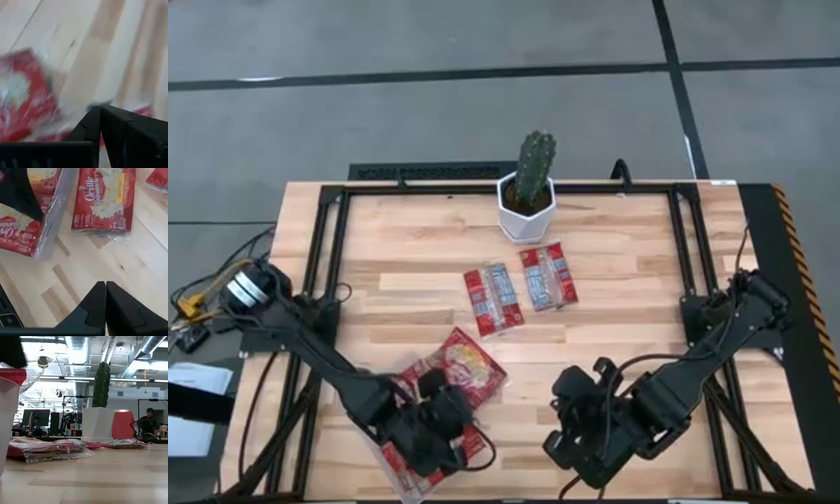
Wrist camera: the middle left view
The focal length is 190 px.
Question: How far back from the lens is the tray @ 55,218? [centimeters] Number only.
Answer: 35.3

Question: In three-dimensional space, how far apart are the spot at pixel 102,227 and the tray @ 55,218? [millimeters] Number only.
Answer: 90

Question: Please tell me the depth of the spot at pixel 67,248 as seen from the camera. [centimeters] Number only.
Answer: 37.0

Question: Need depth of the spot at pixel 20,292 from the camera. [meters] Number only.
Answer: 0.359

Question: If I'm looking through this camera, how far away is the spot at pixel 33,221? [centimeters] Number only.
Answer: 33.4

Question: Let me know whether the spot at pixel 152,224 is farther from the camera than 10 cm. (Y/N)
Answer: Y

